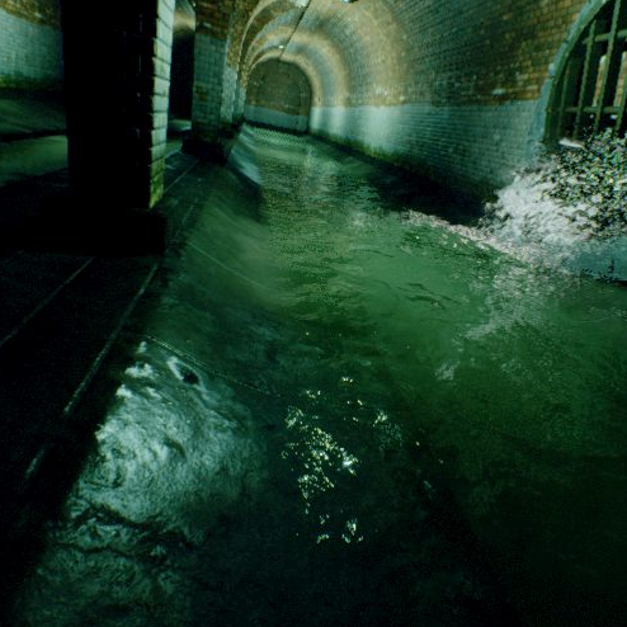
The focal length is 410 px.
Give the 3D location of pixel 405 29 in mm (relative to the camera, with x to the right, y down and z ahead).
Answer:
(2335, -7250, 9597)

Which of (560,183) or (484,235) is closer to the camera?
(560,183)

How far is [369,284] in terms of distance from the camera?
159 inches

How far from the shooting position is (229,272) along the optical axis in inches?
113

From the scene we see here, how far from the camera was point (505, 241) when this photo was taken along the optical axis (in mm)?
5516

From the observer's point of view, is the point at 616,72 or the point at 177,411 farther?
the point at 616,72

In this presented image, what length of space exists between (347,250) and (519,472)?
3441mm

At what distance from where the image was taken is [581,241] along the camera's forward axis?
433cm

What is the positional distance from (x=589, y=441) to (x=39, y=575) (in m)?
2.58

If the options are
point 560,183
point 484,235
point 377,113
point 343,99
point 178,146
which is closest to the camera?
point 560,183

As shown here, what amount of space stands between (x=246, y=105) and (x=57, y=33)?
1829 centimetres

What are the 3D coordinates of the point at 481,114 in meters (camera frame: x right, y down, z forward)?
(3.08, -3.65, 6.92)

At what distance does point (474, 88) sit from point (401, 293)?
5658 millimetres

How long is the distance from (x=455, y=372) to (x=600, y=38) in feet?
13.5

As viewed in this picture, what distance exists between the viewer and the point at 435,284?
4393mm

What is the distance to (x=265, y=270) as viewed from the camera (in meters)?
3.33

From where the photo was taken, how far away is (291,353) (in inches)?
90.8

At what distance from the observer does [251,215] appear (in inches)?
187

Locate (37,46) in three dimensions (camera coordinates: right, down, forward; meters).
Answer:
(-7.16, -6.99, 10.66)

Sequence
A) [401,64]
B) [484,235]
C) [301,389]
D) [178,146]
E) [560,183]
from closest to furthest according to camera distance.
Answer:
1. [301,389]
2. [560,183]
3. [484,235]
4. [178,146]
5. [401,64]

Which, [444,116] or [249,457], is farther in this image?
[444,116]

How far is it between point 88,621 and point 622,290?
186 inches

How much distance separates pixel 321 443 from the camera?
5.72 ft
